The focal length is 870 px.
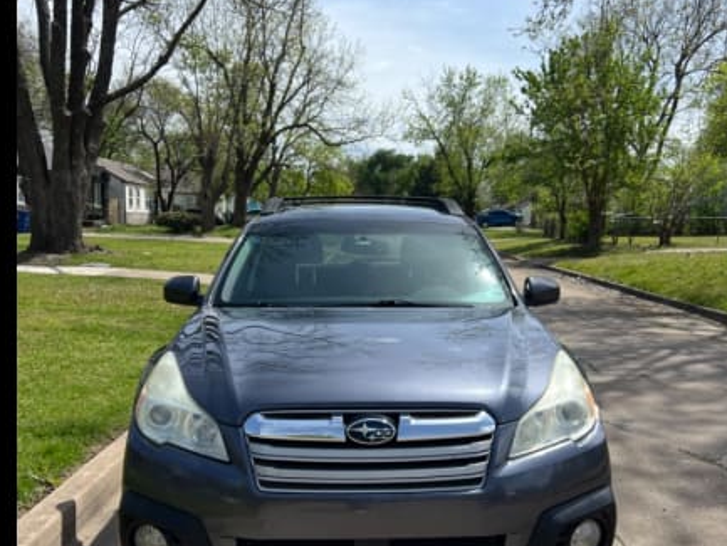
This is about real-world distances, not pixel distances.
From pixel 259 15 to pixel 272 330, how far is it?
3655cm

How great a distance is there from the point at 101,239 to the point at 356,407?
36797mm

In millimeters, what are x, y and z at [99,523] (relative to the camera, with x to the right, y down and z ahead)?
(-1410, 1337, 4620)

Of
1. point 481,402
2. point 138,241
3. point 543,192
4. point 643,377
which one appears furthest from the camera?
point 543,192

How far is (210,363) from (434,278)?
161 centimetres

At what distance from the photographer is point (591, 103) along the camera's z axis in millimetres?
31251

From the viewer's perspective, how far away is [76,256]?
23.1m

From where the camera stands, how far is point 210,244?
123ft

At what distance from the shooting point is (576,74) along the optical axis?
3130cm

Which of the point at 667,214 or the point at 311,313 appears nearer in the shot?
the point at 311,313

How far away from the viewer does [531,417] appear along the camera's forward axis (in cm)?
320

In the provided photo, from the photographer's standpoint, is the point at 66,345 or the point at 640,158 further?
the point at 640,158

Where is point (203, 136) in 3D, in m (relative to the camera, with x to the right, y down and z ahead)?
(-10.10, -8.56, 56.83)

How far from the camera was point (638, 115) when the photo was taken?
3115 cm

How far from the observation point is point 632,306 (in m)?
16.4

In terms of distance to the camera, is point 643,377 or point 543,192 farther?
point 543,192

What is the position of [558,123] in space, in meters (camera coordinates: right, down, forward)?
(7.02, -5.36, 31.81)

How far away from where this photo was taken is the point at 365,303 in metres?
4.42

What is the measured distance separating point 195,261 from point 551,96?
574 inches

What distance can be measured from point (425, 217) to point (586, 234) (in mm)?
32260

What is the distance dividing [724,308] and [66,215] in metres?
16.7

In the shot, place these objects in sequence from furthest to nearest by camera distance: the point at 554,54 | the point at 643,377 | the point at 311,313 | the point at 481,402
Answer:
the point at 554,54 → the point at 643,377 → the point at 311,313 → the point at 481,402

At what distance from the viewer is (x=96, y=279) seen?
17553 mm
